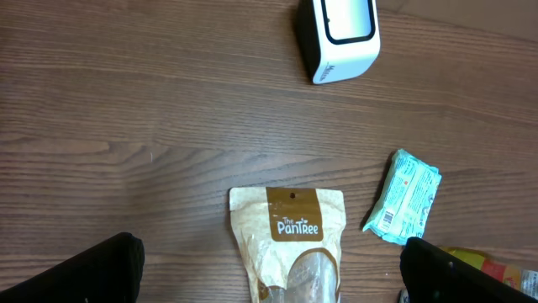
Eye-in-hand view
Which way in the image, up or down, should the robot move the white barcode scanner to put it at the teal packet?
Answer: Down
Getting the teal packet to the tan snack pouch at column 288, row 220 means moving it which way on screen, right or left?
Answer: Left
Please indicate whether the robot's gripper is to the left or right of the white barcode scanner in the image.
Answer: Left
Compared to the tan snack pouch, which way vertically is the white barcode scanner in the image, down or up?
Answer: Up
